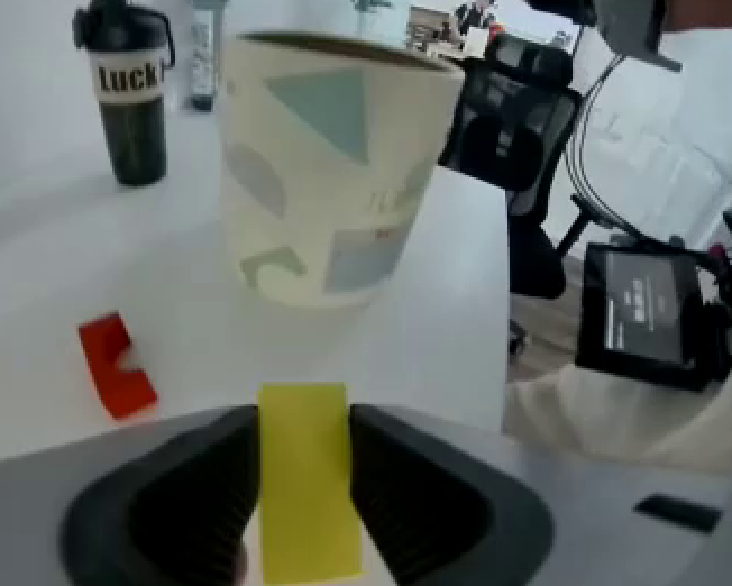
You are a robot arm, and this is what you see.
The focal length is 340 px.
The range from the camera to point (63, 122) is 0.316 meters.
Seen from the camera, point (290, 227) lies at a depth of 0.222 meters.
The 3D distance between point (88, 10) and point (479, 216) comes to 0.525 meters.
Measured from the camera, point (272, 232) is 0.230 meters away.
Point (183, 297) has a depth from the camera of 0.252 meters.
Depth-wise, point (479, 216) exceeds point (232, 167) by 0.254 meters.
The direct distance between point (272, 232) and point (290, 227) works out to 0.017 meters.
